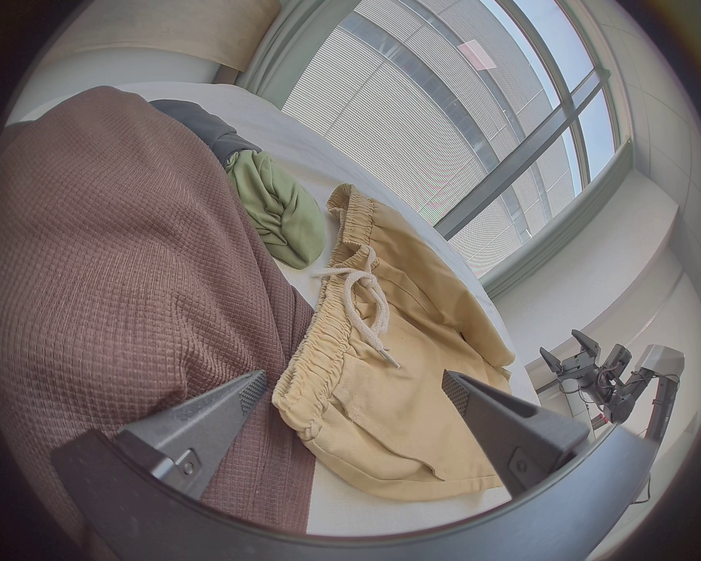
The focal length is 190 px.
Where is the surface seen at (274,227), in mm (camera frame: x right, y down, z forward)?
(-64, -46, 151)

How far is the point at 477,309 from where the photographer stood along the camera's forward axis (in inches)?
8.73

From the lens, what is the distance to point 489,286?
5.165 ft

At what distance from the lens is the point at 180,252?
66mm

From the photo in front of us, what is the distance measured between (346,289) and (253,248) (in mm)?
79

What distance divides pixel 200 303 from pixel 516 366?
92.1 cm

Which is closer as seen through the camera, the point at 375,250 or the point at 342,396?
the point at 342,396

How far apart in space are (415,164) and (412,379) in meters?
1.257

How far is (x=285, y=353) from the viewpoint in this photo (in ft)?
0.330

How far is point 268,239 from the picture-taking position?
152 mm

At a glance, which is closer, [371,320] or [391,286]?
[371,320]

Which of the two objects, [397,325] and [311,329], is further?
[397,325]

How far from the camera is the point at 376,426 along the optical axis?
101 mm

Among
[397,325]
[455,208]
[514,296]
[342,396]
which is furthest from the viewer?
[514,296]

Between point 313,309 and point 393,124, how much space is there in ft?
3.700

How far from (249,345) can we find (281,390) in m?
0.026

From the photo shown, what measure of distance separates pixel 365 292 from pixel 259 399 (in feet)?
0.407

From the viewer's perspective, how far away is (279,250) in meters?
0.159

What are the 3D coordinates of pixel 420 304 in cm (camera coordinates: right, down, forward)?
(8.2, 2.7, 21.3)

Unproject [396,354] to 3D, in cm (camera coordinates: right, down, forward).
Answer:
(4.3, 6.9, 16.7)

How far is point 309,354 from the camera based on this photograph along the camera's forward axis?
4.03 inches

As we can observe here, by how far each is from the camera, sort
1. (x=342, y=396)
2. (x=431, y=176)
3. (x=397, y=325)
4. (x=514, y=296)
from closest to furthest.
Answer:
(x=342, y=396)
(x=397, y=325)
(x=431, y=176)
(x=514, y=296)

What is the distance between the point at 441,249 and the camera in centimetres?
79.3
